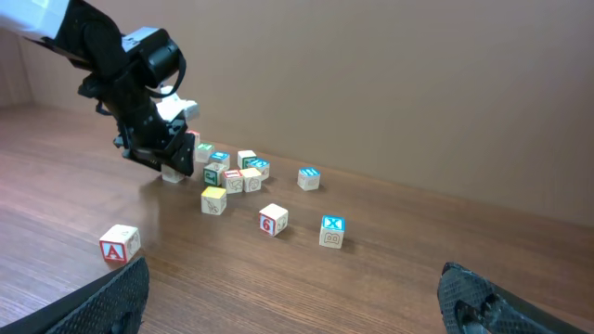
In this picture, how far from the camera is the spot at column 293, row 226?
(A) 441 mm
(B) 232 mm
A
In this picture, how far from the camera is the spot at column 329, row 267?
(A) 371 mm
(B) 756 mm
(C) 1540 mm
A
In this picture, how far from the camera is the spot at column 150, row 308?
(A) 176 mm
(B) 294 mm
B
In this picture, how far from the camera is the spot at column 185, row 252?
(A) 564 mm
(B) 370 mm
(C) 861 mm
B
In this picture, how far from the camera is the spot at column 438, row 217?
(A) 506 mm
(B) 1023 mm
A
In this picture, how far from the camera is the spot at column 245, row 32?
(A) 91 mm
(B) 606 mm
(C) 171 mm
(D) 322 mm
B
